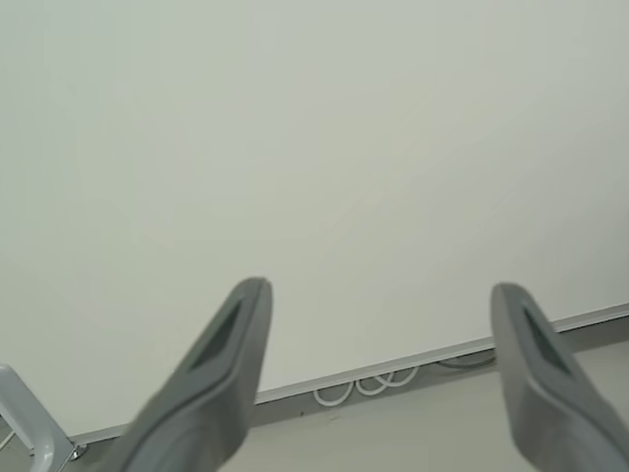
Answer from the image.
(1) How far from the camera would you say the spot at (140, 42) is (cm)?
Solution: The spot at (140, 42) sits about 64.0 centimetres away.
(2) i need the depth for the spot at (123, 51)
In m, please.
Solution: The depth is 0.646 metres.
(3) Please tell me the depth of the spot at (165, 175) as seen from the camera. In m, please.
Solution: I'd estimate 0.705 metres.
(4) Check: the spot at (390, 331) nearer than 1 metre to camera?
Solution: yes
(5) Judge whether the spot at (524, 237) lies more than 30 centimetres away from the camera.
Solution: yes
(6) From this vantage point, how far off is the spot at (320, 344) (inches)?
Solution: Depth: 31.1 inches.
